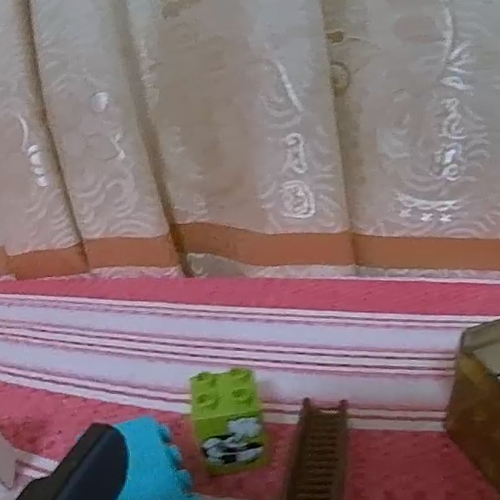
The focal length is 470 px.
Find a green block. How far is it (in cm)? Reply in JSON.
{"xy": [228, 431], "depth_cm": 19.7}
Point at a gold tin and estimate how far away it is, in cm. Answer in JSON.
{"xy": [496, 430], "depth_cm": 18.9}
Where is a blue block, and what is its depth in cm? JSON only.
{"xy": [150, 491], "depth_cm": 16.2}
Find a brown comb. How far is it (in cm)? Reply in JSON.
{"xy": [313, 491], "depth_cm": 18.5}
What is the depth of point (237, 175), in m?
0.365
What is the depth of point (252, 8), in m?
0.284
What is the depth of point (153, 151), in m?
0.368
